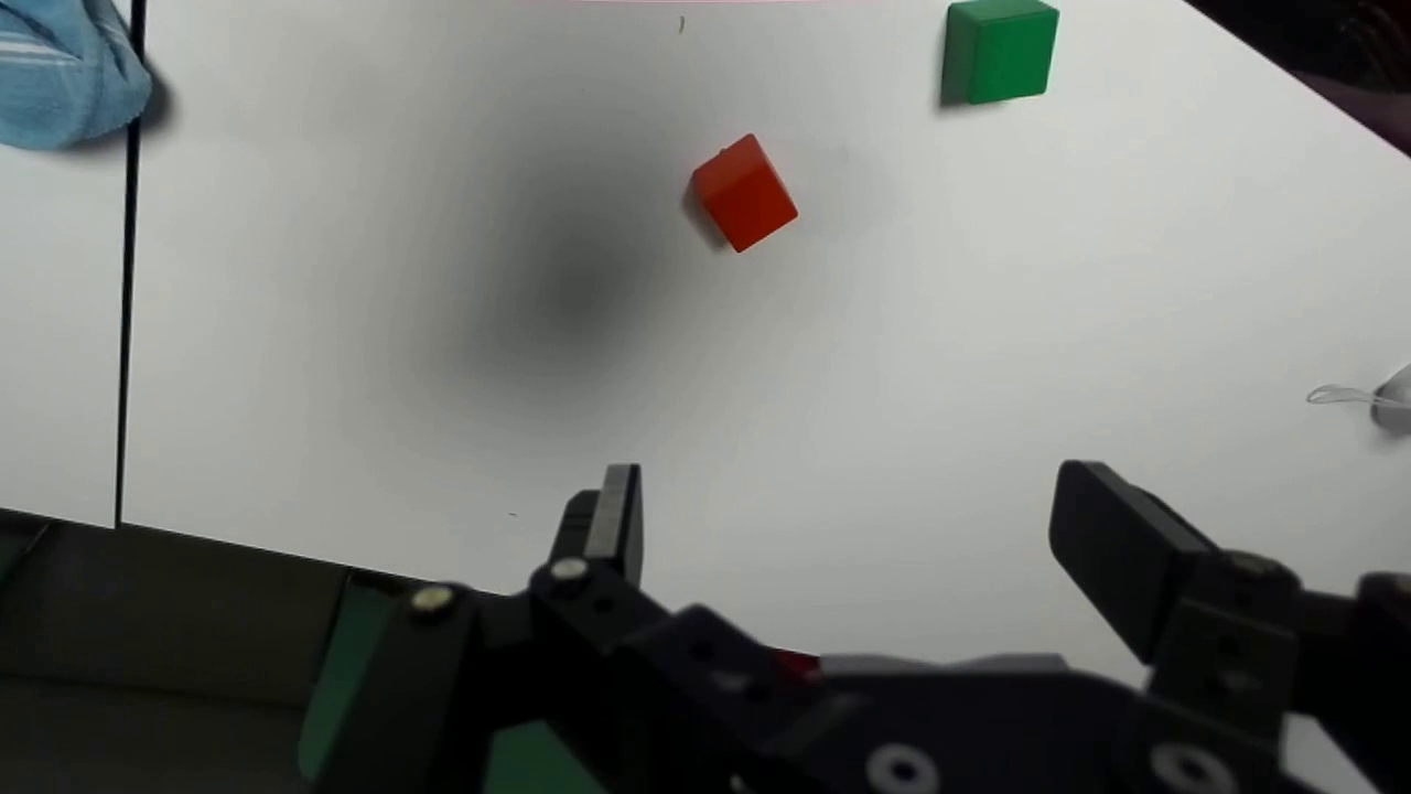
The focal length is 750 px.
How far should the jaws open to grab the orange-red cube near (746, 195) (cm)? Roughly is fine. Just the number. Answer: 5
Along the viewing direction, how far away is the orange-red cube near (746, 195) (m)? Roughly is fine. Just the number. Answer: 0.50
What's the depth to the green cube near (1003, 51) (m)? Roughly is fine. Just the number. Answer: 0.46
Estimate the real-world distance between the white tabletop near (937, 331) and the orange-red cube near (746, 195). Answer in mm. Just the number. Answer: 242
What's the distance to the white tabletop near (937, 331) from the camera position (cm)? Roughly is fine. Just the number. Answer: 65
